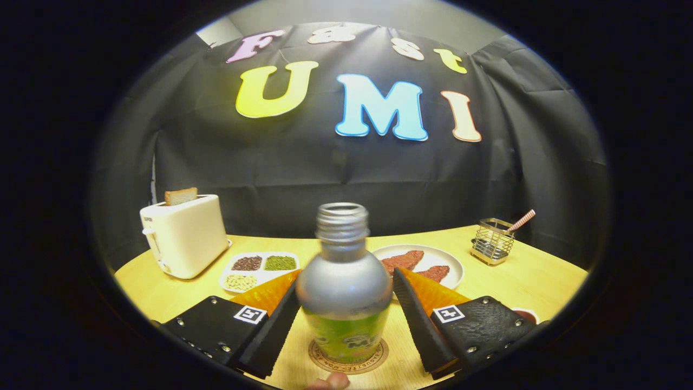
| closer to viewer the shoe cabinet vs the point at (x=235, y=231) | No shoe cabinet visible |
| range to the plate at pixel (x=449, y=259) | 31 centimeters |
| divided tray (x, y) | (x=260, y=268) |
